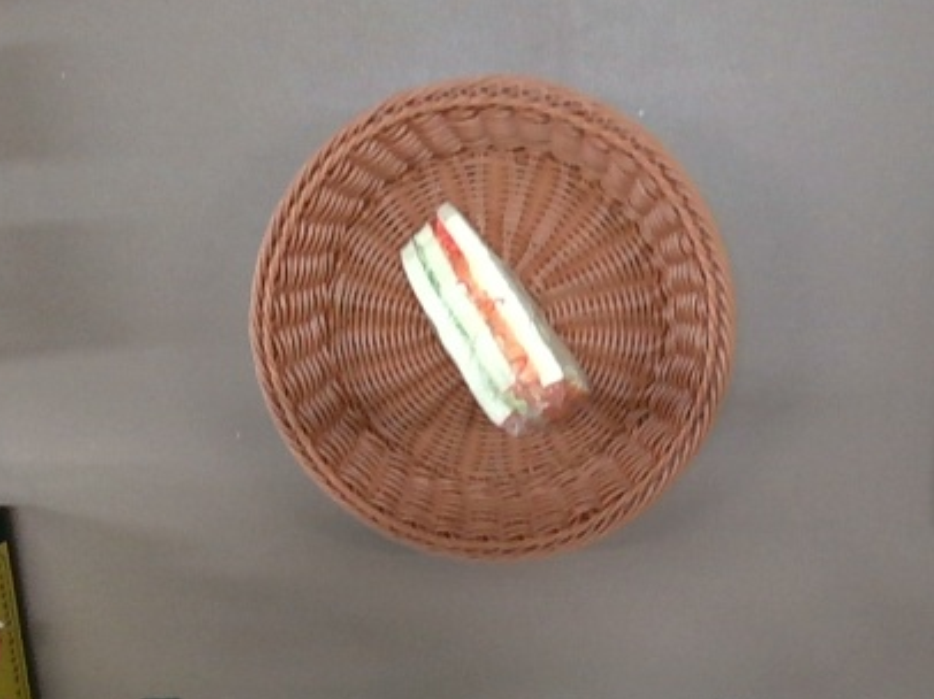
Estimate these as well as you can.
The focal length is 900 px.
| direct distance the basket near (318, 405)–the sandwich near (488, 318) (millimeters) | 147 |
| the basket_width (millimeters) | 293 |
| more remote of the sandwich and the basket | basket |
